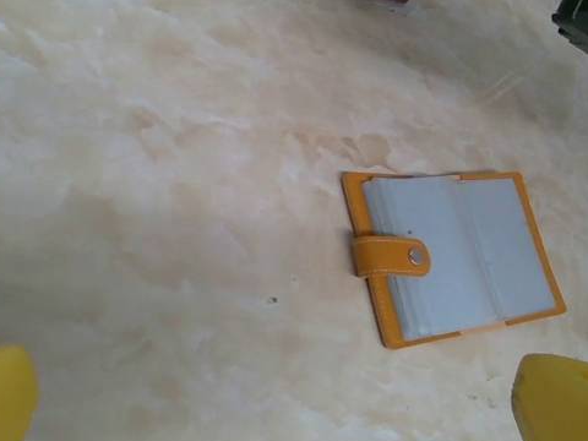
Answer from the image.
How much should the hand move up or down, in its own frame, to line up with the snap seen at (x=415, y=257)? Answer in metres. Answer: 0.072 metres down
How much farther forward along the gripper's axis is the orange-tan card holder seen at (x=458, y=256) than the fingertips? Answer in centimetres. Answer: 18.2 centimetres
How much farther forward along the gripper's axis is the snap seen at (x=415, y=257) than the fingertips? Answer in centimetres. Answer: 15.3 centimetres
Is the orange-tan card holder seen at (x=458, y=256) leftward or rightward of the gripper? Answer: right
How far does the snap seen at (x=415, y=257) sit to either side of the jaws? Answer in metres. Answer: 0.077 metres to the right
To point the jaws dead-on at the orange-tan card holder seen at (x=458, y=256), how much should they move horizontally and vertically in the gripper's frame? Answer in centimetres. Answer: 11.3 centimetres to the right, 9.0 centimetres down
